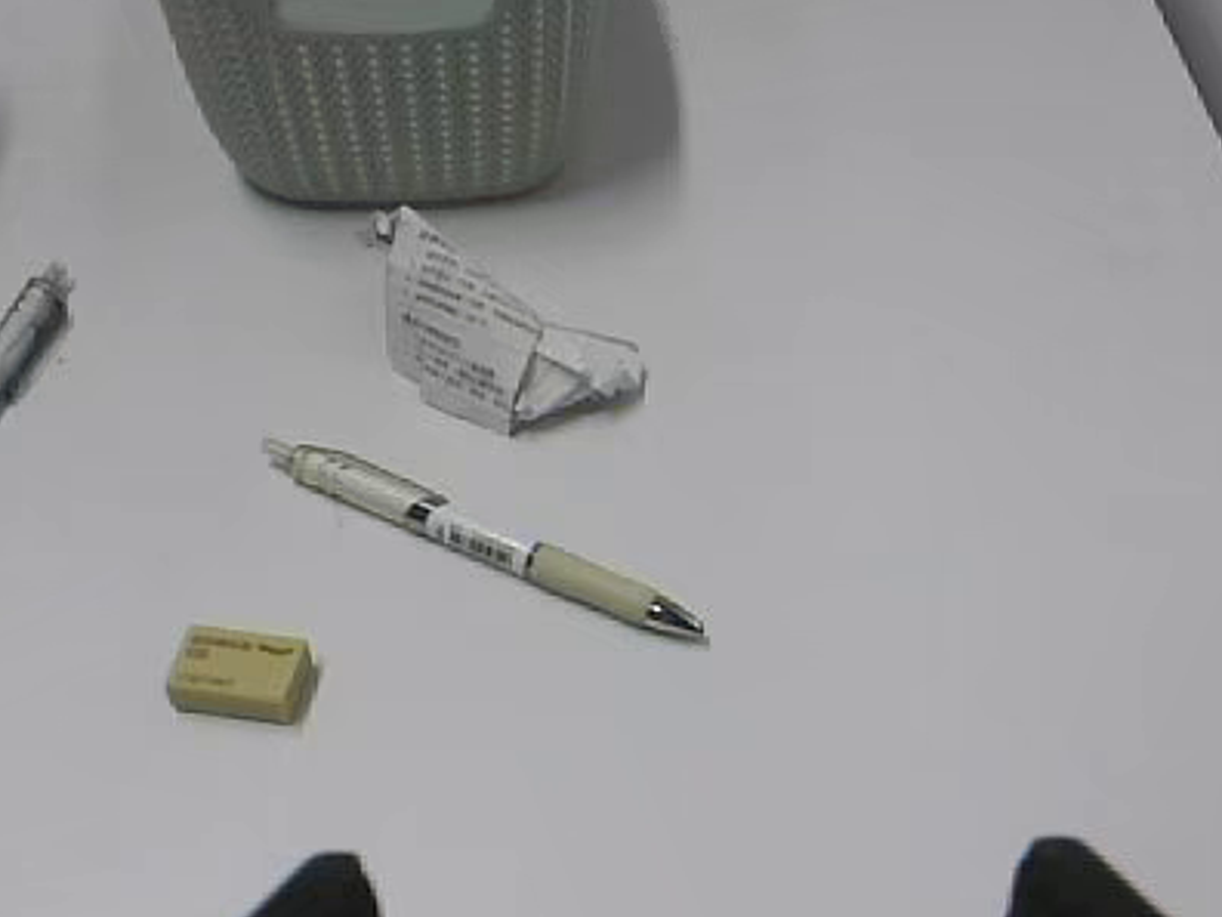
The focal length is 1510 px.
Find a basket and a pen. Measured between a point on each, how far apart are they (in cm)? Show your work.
Basket: pixel (353, 81), depth ~ 48.4 cm
Pen: pixel (331, 470), depth ~ 44.6 cm
Gap across the image ~ 12.8 cm
Depth gap = 48.4 - 44.6 = 3.8 cm
Distance = sqrt(gap across the image**2 + depth gap**2) = sqrt(12.8**2 + 3.8**2) = 13.4 cm
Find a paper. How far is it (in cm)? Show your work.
Pixel: (489, 362)
Edge pixels: (444, 409), (512, 298)
Size in pixels = sqrt((512 - 444)**2 + (409 - 298)**2) = 130 px
Actual size ~ 4.1 cm
Depth = focal length * actual size / size in pixels = 1510 * 4.1 / 130 = 47.6 cm
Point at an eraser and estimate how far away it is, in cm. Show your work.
Pixel: (257, 677)
Edge pixels: (173, 666), (310, 683)
Size in pixels = sqrt((310 - 173)**2 + (683 - 666)**2) = 138 px
Actual size ~ 3.5 cm
Depth = focal length * actual size / size in pixels = 1510 * 3.5 / 138 = 38.3 cm
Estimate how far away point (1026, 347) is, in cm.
50.9
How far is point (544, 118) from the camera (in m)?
0.514
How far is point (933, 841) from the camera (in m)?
0.389
